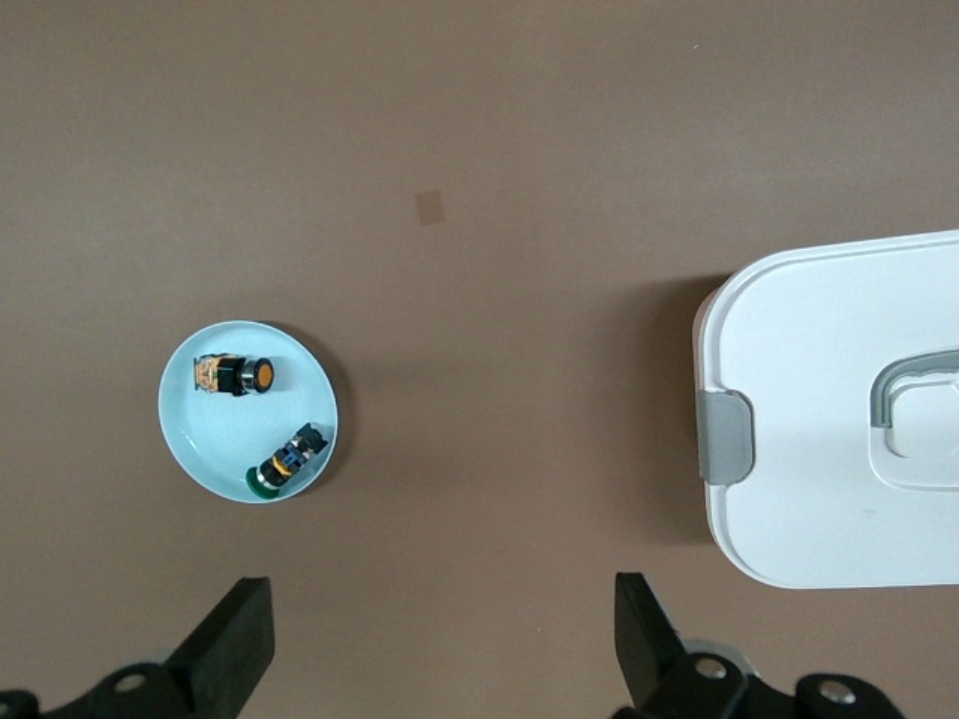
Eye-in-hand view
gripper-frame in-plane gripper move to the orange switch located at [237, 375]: Left 22.4 centimeters, up 2.0 centimeters.
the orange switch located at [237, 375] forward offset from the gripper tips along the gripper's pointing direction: 38.7 centimeters.
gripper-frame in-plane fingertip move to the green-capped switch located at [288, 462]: Left 17.7 centimeters, down 6.3 centimeters.
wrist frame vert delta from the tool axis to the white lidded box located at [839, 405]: Up 1.7 centimeters.
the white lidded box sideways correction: Right 24.5 centimeters.
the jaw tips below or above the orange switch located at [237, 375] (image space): Below.
